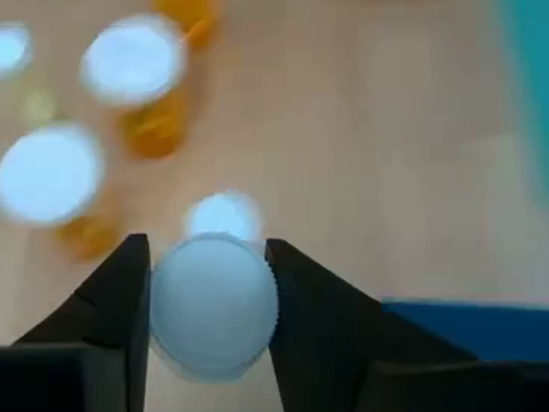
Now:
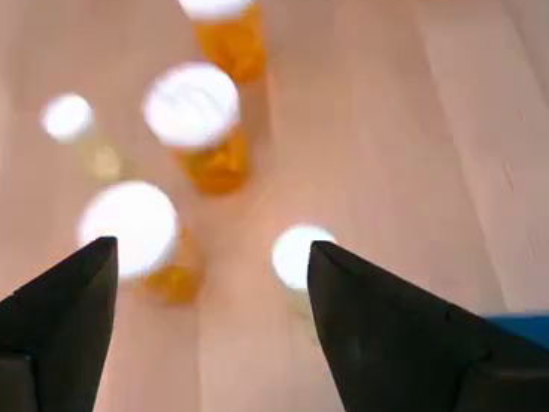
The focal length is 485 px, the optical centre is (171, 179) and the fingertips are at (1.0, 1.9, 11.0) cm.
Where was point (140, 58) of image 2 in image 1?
[92, 4]
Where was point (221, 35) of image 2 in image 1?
out of view
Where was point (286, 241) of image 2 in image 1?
[204, 208]
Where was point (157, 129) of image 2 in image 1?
[97, 81]
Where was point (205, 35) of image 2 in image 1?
out of view
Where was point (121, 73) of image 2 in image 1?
[70, 16]
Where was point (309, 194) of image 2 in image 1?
[234, 168]
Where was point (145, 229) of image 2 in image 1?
[66, 179]
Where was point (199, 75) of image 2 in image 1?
[145, 35]
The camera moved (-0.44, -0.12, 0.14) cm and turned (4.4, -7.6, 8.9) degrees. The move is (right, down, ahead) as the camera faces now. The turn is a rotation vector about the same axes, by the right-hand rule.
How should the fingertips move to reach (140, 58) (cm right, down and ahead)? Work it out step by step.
Same point in image 1: (92, 4)
Lens distortion: small
Without the rotation = (92, 4) rotated by (-4.4, 7.6, -8.9) degrees = (136, 56)
Disparity in x = 136 − 140 = -4 px, too small to triangulate
Depth ≈ 34.5 cm
Right of the camera = (x − centre x) × depth / focal length = (140 − 171) × 34.5 / 485 = -2.2 cm
Down from the camera = (y − centre y) × depth / focal length = (58 − 179) × 34.5 / 485 = -8.6 cm
From the fingertips = (right, down, depth) − fingertips = (-2.2, -8.6, 34.5) − (1.0, 1.9, 11.0) = (-3.2, -10.5, 23.5) cm
Between the fingers? no
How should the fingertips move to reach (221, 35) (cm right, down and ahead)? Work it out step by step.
Same point in image 1: out of view, so can't triangulate
Depth ≈ 26.8 cm
Right of the camera = (x − centre x) × depth / focal length = (221 − 171) × 26.8 / 485 = 2.8 cm
Down from the camera = (y − centre y) × depth / focal length = (35 − 179) × 26.8 / 485 = -8.0 cm
From the fingertips = (right, down, depth) − fingertips = (2.8, -8.0, 26.8) − (1.0, 1.9, 11.0) = (1.8, -9.9, 15.8) cm
Between the fingers? no
